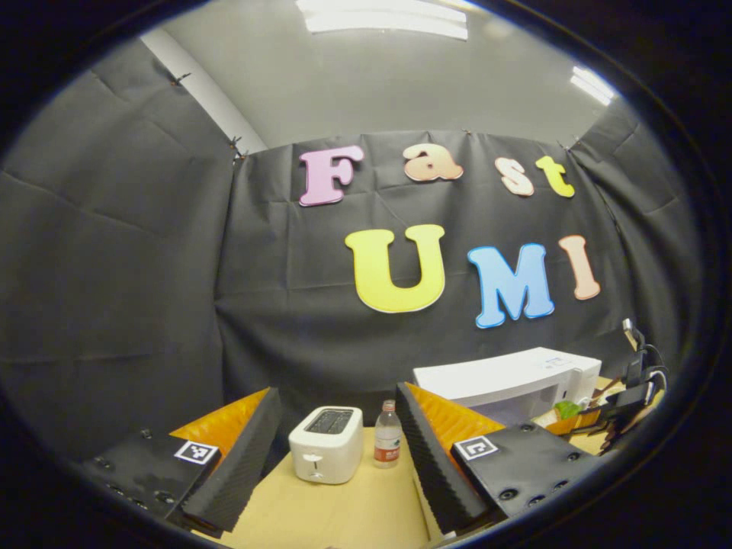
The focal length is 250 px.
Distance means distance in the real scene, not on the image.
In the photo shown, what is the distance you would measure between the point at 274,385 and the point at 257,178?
1.007m

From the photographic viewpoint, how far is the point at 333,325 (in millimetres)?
761

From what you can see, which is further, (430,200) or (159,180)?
(430,200)

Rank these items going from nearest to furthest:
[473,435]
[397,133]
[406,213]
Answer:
[473,435] < [406,213] < [397,133]

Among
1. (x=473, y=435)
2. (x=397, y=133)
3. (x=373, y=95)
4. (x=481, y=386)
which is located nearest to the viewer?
(x=473, y=435)

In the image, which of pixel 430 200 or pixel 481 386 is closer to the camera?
pixel 481 386

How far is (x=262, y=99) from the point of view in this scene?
1.590 metres

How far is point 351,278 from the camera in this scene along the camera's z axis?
2.655 feet

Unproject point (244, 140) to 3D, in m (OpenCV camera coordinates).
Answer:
(-1.081, -1.441, 1.743)

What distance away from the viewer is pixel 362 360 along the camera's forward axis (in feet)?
2.409

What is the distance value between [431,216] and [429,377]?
2.085 ft

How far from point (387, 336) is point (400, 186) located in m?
0.668

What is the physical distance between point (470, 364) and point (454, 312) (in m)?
0.213

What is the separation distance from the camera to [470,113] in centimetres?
183.3

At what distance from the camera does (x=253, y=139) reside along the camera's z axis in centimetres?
191.6

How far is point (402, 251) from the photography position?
2.767 ft

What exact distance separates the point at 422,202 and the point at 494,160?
0.535m

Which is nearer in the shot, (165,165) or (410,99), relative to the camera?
(165,165)

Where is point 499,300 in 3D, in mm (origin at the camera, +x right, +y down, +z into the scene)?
(477, 102, 772)

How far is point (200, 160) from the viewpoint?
716 mm

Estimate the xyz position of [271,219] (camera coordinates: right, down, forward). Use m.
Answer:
(-0.369, -0.250, 0.894)

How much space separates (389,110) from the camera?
1.921 meters

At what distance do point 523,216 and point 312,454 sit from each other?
45.16 inches
